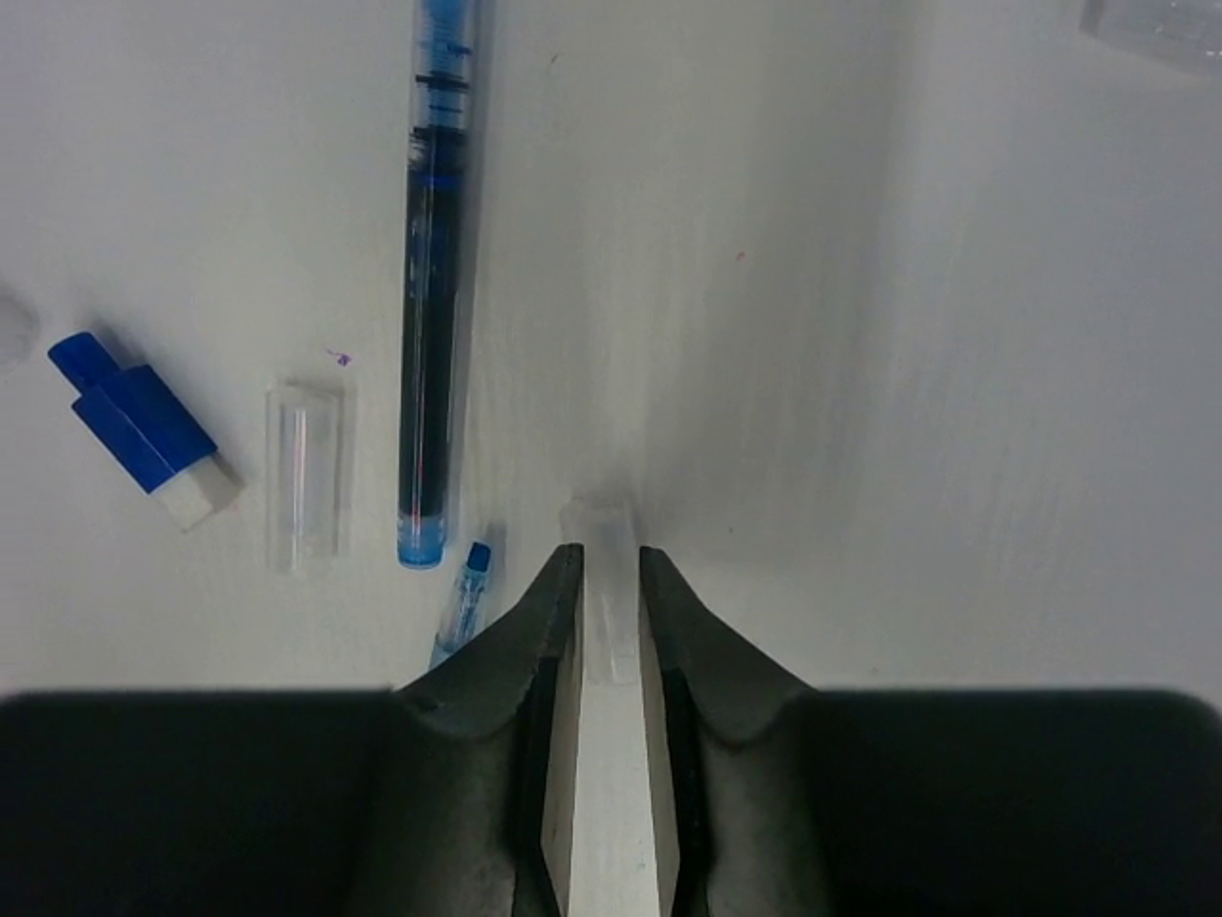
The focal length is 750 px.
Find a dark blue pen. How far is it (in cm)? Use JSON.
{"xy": [422, 514], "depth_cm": 15.2}
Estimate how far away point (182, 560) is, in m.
0.17
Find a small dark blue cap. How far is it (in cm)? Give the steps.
Position in the image: (128, 409)
Opposite edges: (69, 338), (181, 468)
Size in the image = √((181 − 69)² + (468 − 338)²) = 172 px
True size ≈ 3.3 cm
Depth = focal length × true size ÷ size in the image = 750 × 3.3 ÷ 172 = 14.4 cm
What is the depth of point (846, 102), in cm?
12.1
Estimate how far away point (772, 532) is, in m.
0.15
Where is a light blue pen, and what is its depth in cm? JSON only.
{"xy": [464, 610], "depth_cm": 16.1}
